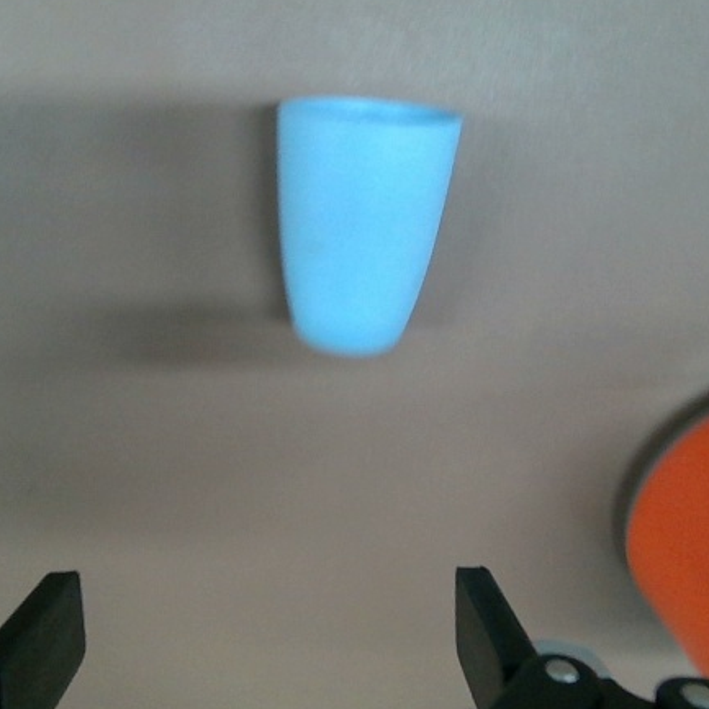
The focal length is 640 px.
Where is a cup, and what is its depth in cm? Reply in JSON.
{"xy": [361, 223], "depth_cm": 25.5}
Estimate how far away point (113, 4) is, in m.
0.290
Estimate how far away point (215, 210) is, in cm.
32.5
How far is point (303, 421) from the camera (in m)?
0.369
